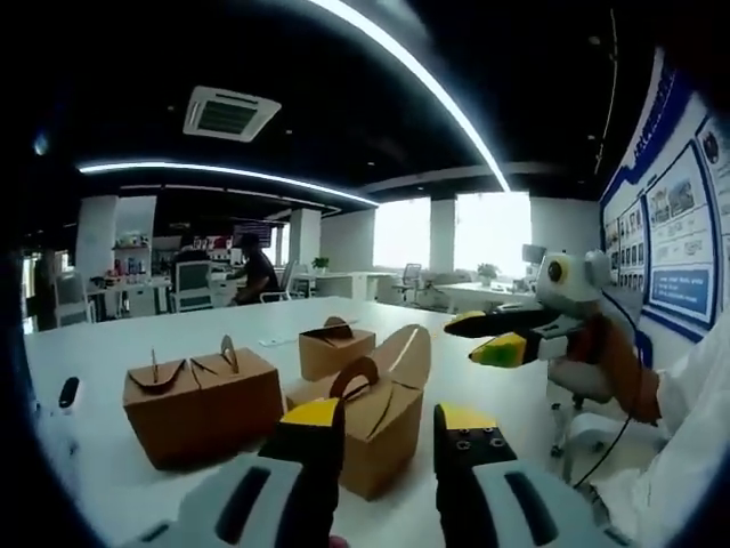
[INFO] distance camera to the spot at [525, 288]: 2.26m
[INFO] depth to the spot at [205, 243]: 4.60m
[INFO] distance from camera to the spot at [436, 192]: 4.74m
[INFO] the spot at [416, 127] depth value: 2.56m
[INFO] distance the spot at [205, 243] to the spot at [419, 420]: 6.31m
